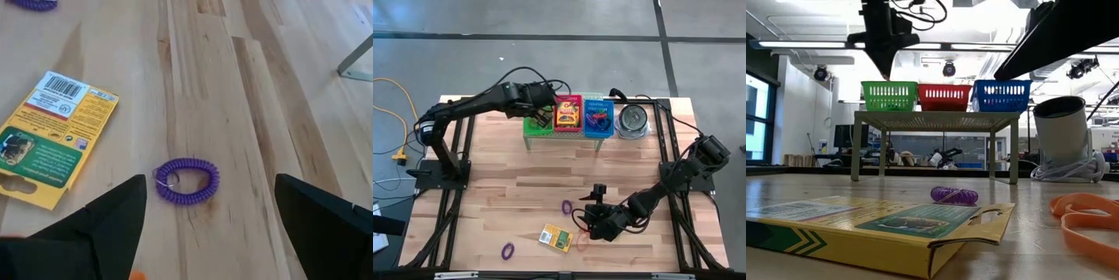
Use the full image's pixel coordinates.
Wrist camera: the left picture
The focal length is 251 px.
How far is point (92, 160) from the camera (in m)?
0.213
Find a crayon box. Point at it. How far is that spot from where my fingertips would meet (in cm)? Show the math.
Where the fingertips would meet: pixel (217, 181), depth ≈ 10.9 cm
Crayon box: pixel (37, 138), depth ≈ 20.0 cm
Ahead = object depth − fingertip depth = 20.0 − 10.9 = 9.1 cm
Right of the fingertips ≈ -13.6 cm
Down from the fingertips ≈ -1.9 cm
Distance = √(ahead² + right² + down²) = √(9.1² + (-13.6)² + (-1.9)²) = 16.5 cm
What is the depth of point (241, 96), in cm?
29.7
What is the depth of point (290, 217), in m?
0.092
